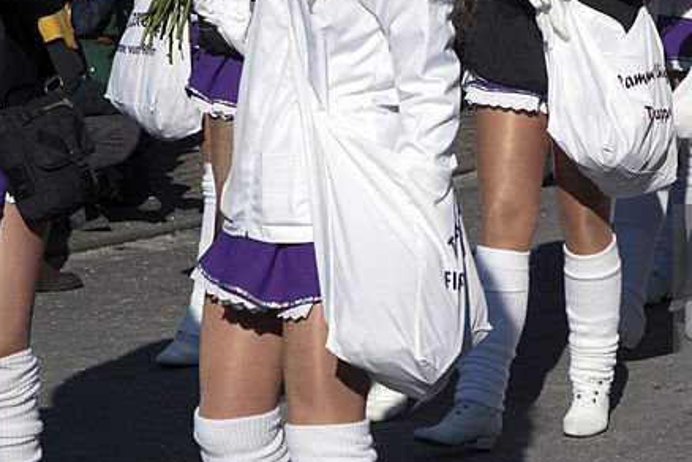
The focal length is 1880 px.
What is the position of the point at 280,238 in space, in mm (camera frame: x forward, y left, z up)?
(3706, 127, -13)

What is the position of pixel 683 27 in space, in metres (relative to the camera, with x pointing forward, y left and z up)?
(6.40, -1.16, 0.70)

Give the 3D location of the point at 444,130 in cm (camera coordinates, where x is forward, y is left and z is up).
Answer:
(361, -19, 19)

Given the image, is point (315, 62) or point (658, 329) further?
point (658, 329)

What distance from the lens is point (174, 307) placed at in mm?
7177

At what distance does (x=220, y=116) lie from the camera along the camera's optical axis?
19.9 feet

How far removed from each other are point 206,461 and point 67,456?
177 centimetres

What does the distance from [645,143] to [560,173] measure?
37 centimetres

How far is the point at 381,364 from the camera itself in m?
3.59

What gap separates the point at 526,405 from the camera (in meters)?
5.99

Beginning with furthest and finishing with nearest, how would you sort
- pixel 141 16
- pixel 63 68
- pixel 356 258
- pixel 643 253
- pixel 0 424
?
pixel 63 68 > pixel 643 253 > pixel 141 16 > pixel 0 424 > pixel 356 258

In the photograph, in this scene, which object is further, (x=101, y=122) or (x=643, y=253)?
(x=101, y=122)

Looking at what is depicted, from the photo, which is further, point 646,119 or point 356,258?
point 646,119

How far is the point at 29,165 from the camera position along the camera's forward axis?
4.10 metres

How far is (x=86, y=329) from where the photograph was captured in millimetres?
6917

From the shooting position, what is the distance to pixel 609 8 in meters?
5.29

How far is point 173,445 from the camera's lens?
18.6ft

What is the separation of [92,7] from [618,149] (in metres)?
3.60

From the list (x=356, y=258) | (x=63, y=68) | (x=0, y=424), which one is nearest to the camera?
(x=356, y=258)

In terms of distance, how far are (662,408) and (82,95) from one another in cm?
297

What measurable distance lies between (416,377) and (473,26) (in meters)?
2.11

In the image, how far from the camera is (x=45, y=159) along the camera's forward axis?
13.5 ft

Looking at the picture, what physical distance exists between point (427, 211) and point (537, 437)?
7.25ft
